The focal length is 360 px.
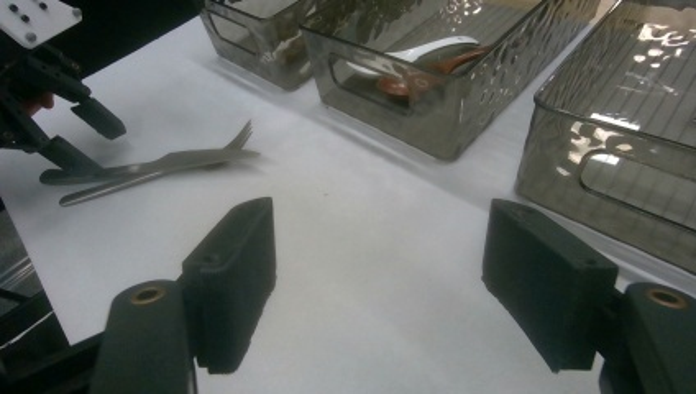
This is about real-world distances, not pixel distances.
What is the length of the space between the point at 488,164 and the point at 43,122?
0.487 metres

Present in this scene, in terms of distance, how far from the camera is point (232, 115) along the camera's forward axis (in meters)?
0.358

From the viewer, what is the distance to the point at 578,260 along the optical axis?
6.9 centimetres

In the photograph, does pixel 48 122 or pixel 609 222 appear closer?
pixel 609 222

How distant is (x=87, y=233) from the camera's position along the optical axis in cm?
29.1

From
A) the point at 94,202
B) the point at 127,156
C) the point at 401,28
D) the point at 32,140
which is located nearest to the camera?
the point at 32,140

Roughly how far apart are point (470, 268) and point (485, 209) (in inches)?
1.83

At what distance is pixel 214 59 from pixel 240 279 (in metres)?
0.433

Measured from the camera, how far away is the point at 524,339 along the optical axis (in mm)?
187

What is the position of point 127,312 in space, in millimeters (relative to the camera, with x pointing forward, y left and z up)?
(60, 37, -19)

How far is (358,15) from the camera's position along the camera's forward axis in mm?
330

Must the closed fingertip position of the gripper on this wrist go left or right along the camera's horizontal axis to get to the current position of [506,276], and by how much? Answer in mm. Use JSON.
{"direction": "right", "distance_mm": 32}

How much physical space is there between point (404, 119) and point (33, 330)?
35.9cm

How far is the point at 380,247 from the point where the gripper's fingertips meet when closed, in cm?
12.7

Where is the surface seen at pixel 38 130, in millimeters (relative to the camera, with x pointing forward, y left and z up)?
(273, 238, 52)

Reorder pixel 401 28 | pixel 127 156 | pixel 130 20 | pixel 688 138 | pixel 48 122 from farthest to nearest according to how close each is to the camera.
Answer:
pixel 130 20 → pixel 48 122 → pixel 401 28 → pixel 127 156 → pixel 688 138

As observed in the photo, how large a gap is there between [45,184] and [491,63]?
1.337 feet

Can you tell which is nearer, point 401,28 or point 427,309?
point 427,309

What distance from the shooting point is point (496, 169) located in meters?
0.259

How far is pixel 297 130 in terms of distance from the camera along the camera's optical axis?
326mm

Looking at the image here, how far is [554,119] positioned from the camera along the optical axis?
7.21 inches

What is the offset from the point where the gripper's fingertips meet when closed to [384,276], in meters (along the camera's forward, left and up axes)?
(0.111, -0.015, -0.041)

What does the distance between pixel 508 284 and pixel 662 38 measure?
0.368 meters

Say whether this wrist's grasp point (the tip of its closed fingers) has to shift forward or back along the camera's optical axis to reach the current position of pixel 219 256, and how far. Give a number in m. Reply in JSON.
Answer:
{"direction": "back", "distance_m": 0.043}

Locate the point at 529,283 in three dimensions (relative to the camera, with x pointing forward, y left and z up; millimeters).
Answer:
(81, -42, -19)

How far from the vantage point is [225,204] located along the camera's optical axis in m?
0.285
